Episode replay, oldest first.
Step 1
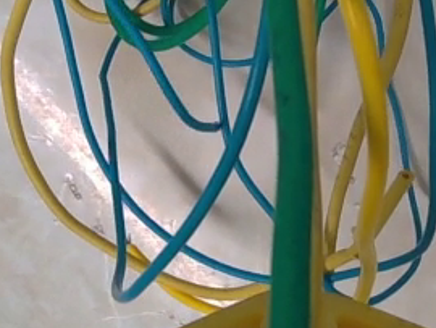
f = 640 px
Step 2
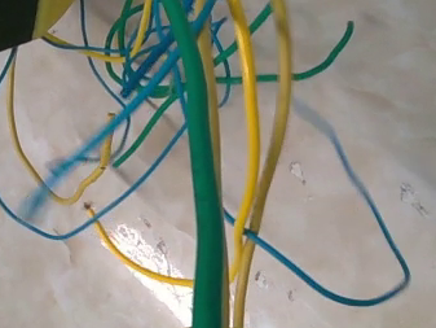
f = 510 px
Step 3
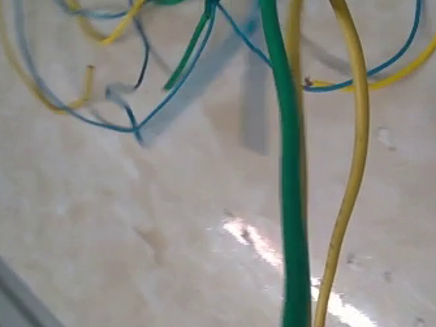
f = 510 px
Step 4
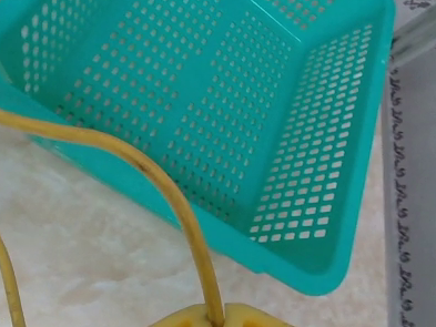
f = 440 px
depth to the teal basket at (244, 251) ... 25 cm
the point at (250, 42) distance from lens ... 46 cm
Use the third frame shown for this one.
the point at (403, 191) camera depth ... 20 cm
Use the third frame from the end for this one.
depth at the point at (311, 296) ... 23 cm
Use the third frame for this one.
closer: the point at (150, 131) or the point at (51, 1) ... the point at (150, 131)
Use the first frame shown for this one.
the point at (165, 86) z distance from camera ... 19 cm
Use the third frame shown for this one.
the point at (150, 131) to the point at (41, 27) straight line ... 11 cm
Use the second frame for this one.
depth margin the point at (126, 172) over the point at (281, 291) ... 4 cm
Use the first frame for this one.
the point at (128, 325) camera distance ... 21 cm
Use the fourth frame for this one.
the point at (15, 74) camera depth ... 26 cm
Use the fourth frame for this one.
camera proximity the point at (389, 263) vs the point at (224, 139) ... the point at (224, 139)
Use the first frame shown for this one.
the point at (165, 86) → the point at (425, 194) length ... 8 cm
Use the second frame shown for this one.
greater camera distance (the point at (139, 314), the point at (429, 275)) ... the point at (139, 314)
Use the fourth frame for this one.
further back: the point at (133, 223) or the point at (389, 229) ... the point at (389, 229)
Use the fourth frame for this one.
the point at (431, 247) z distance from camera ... 52 cm
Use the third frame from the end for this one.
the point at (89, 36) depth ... 30 cm
